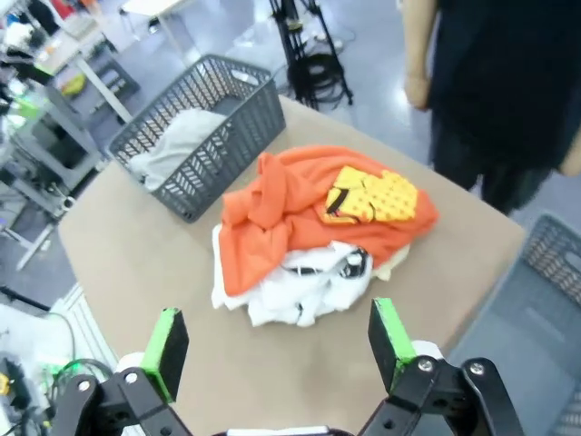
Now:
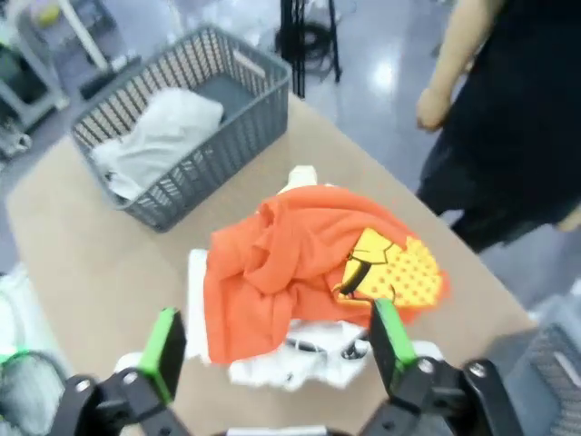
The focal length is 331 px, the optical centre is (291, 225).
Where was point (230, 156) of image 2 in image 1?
[240, 150]
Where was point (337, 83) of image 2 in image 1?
[350, 105]
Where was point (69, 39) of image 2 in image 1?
[98, 106]
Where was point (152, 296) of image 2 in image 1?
[185, 273]
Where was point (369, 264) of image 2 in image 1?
[348, 190]
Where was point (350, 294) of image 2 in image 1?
[334, 213]
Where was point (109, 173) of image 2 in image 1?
[143, 177]
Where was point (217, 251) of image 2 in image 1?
[227, 205]
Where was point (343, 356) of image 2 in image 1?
[341, 275]
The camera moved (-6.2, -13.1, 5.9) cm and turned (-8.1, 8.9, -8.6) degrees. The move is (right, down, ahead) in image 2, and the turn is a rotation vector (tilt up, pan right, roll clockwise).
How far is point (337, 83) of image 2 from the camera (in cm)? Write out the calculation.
Match in image 1: (350, 105)
Lens distortion: too large to triangulate
Estimated depth ≈ 167.8 cm
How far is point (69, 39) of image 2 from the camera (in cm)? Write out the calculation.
Match in image 1: (98, 106)
Lens distortion: too large to triangulate
Estimated depth ≈ 207.9 cm
